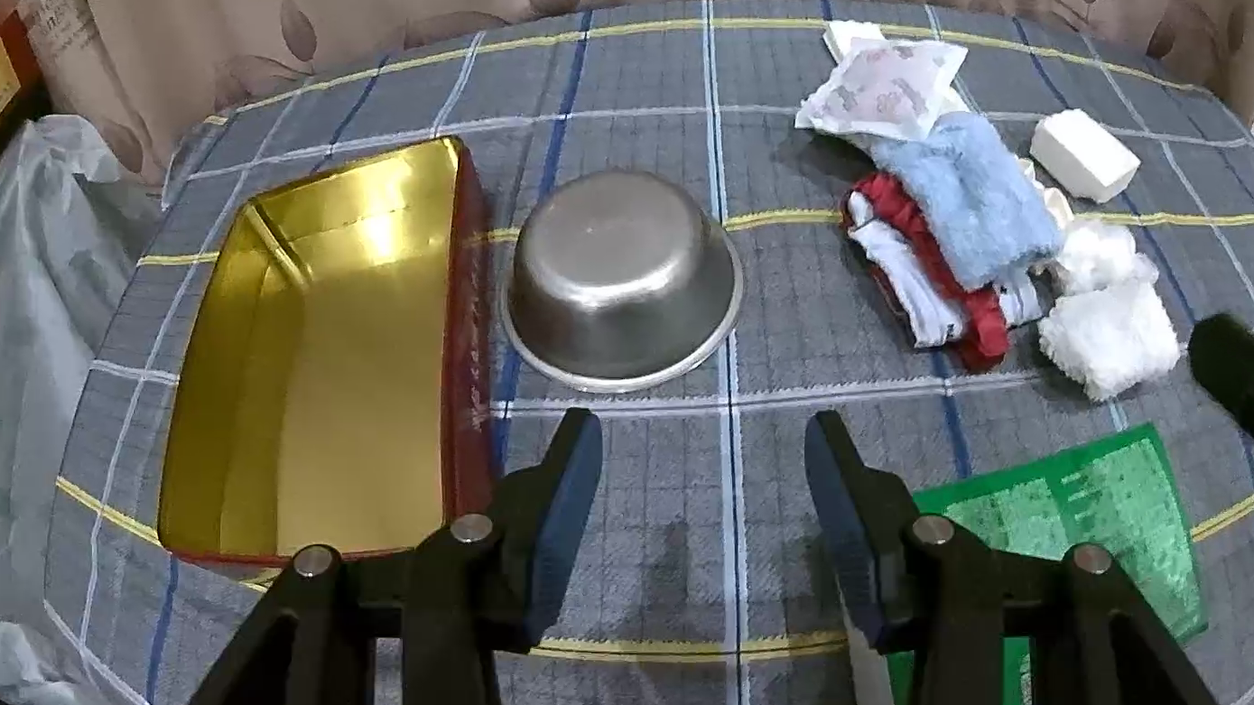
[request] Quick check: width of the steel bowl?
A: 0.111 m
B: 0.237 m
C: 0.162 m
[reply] A
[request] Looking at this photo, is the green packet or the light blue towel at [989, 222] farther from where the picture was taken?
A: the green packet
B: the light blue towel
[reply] B
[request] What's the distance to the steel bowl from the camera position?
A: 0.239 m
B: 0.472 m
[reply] A
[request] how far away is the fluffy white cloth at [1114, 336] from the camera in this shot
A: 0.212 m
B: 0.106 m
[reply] A
